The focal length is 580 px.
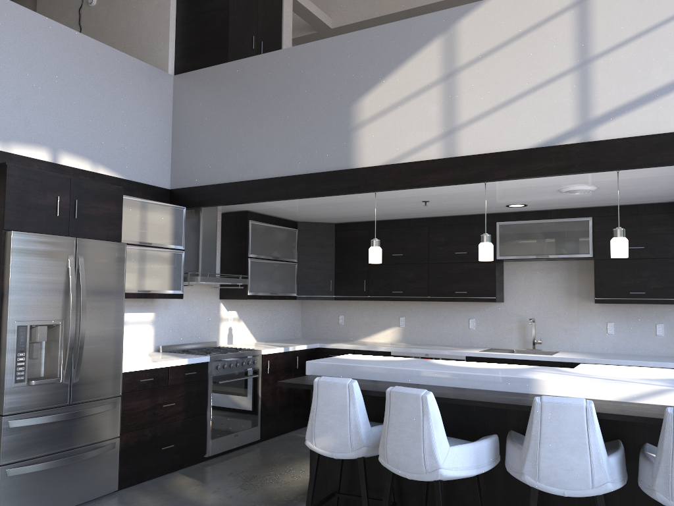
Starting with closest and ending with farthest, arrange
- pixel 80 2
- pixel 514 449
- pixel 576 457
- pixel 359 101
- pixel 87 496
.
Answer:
1. pixel 576 457
2. pixel 514 449
3. pixel 87 496
4. pixel 359 101
5. pixel 80 2

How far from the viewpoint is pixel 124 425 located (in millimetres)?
4183

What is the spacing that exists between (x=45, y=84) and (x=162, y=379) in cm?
241

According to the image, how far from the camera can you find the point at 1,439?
341cm

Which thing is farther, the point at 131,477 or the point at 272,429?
the point at 272,429

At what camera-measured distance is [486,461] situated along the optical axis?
2926 mm

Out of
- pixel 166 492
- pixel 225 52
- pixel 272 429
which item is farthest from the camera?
pixel 272 429

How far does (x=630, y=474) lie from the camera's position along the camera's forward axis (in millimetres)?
2981

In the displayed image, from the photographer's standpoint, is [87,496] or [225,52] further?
[225,52]

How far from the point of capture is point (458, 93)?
4163mm

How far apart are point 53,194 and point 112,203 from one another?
460 mm

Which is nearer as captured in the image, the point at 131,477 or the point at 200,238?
the point at 131,477

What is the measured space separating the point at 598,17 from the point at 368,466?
127 inches

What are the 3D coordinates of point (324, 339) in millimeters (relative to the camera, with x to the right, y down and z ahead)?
(-149, 952, 7166)

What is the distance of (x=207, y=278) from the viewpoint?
5204mm

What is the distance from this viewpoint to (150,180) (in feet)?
17.4

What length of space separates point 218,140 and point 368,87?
1.53 m

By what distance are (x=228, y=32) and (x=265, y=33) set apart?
60 centimetres

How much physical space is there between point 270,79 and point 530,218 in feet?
9.36

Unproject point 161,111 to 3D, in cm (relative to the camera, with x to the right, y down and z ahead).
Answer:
(-163, -141, 544)

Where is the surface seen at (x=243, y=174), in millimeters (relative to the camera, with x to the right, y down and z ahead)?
(-811, -758, 5083)

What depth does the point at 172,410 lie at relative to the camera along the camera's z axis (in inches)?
181

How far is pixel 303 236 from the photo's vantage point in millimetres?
6798
